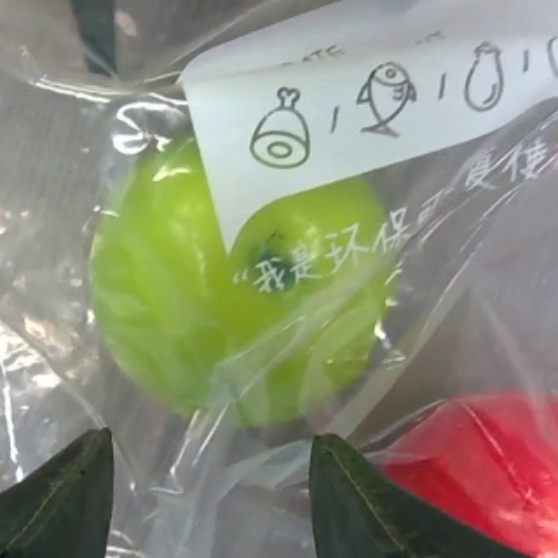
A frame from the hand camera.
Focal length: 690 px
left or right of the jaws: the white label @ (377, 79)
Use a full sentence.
The side of the gripper that the white label @ (377, 79) is on is the right.
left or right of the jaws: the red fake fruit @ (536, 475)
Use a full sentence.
The side of the gripper that the red fake fruit @ (536, 475) is on is the right.
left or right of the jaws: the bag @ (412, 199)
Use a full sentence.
The side of the gripper that the bag @ (412, 199) is on is the right.
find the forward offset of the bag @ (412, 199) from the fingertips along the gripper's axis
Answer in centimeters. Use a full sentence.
The axial distance from the jaws to the bag @ (412, 199) is 9.5 cm.
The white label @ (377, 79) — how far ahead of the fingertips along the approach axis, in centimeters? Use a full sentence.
The white label @ (377, 79) lies ahead of the gripper tips, along the gripper axis, by 2.8 cm.
